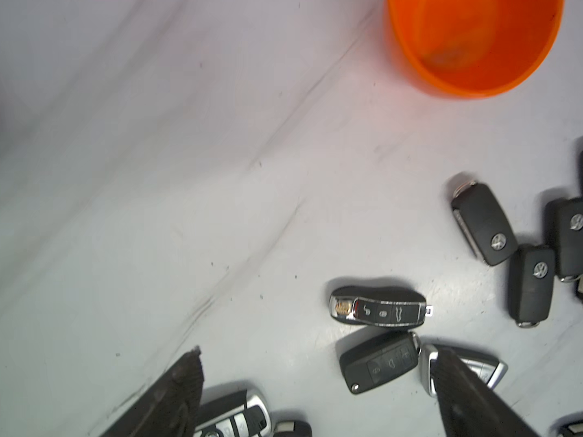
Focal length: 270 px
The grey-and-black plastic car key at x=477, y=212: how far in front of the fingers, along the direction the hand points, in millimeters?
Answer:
130
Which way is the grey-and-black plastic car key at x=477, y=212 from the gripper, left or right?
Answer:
right
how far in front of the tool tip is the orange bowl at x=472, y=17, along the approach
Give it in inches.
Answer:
6.8
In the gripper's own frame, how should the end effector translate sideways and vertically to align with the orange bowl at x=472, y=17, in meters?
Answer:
right: 0.117, up: 0.113
